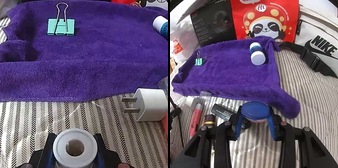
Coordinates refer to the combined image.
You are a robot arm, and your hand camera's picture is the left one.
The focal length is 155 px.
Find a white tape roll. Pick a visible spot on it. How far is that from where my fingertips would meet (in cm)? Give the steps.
Where the fingertips would meet: at (73, 138), depth: about 13.1 cm
White tape roll: at (74, 151), depth: about 10.4 cm
Forward = object depth - fingertip depth = 10.4 - 13.1 = -2.7 cm
Right of the fingertips: about 0.1 cm
Down from the fingertips: about 0.3 cm
Straight-line distance = sqrt(forward^2 + right^2 + down^2) = sqrt((-2.7)^2 + 0.1^2 + 0.3^2) = 2.7 cm
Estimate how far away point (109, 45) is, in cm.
21.5
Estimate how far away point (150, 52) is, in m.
0.22
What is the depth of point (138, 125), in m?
0.14
